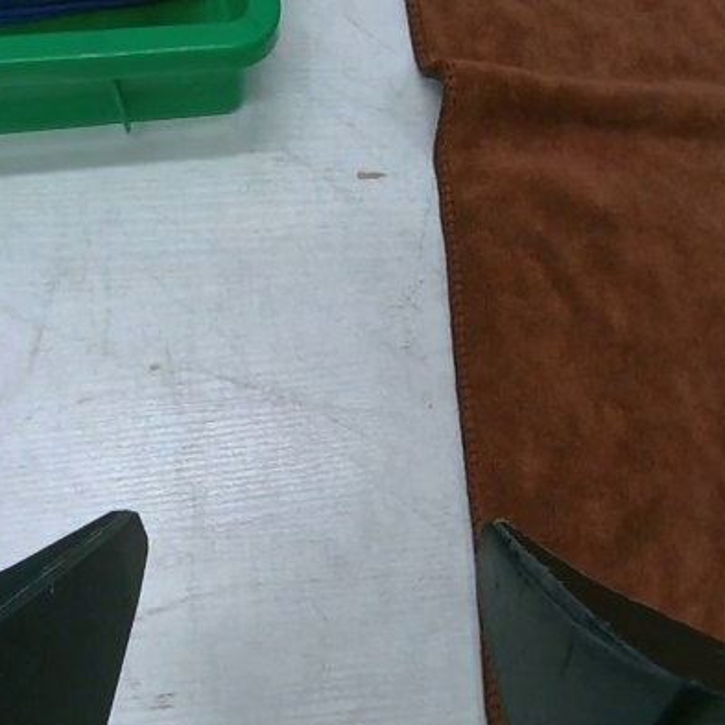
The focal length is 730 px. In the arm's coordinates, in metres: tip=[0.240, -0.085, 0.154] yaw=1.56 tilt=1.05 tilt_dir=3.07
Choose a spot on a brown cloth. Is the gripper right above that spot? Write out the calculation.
Brown cloth: at (681, 183)
Spot straight below the gripper: (289, 551)
Gap right in the image ≈ 0.171 m
Gap up in the image ≈ 0.162 m
Image right, in the arm's axes = (cos(yaw), sin(yaw)) = (cos(1.56), sin(1.56)) = (0.011, 1.000)
Image up, in the arm's axes = (-sin(yaw), cos(yaw)) = (-1.000, 0.011)
Move = gap right · image right + gap up · image up = 0.171 · (0.011, 1.000) + 0.162 · (-1.000, 0.011) = (-0.160, 0.173) m
Goal = tip + move = (0.240, -0.085) + (-0.160, 0.173) = (0.080, 0.088) m
Length of the move = √((-0.160)² + 0.173²) = 0.236 m
Lined up (within 0.02 m)? 0.236 ≥ 0.02, so no
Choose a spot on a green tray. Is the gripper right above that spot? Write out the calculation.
Green tray: at (165, 59)
Spot straight below the gripper: (289, 551)
Gap right in the image ≈ -0.047 m
Gap up in the image ≈ 0.163 m
Image right, in the arm's axes = (cos(yaw), sin(yaw)) = (cos(1.56), sin(1.56)) = (0.011, 1.000)
Image up, in the arm's axes = (-sin(yaw), cos(yaw)) = (-1.000, 0.011)
Move = gap right · image right + gap up · image up = -0.047 · (0.011, 1.000) + 0.163 · (-1.000, 0.011) = (-0.164, -0.045) m
Goal = tip + move = (0.240, -0.085) + (-0.164, -0.045) = (0.076, -0.130) m
Length of the move = √((-0.164)² + (-0.045)²) = 0.170 m
Lined up (within 0.02 m)? 0.170 ≥ 0.02, so no
